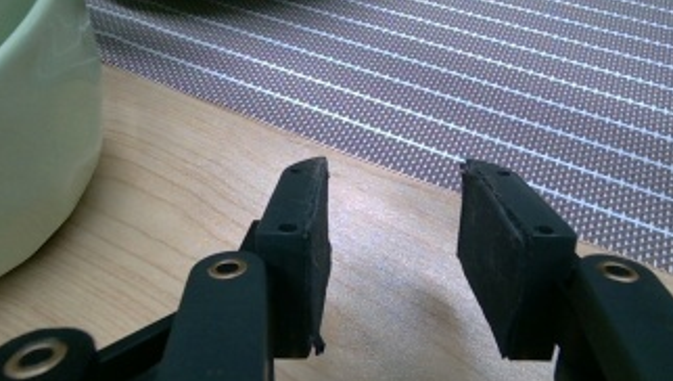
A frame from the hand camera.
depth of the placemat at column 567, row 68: 16.6 cm
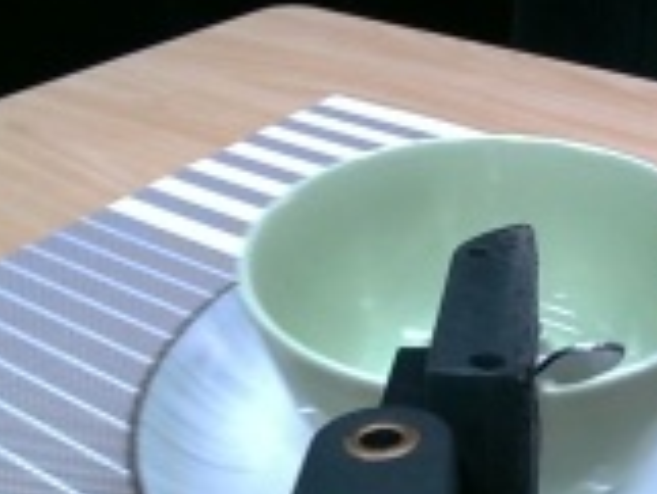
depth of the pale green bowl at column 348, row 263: 25.8 cm
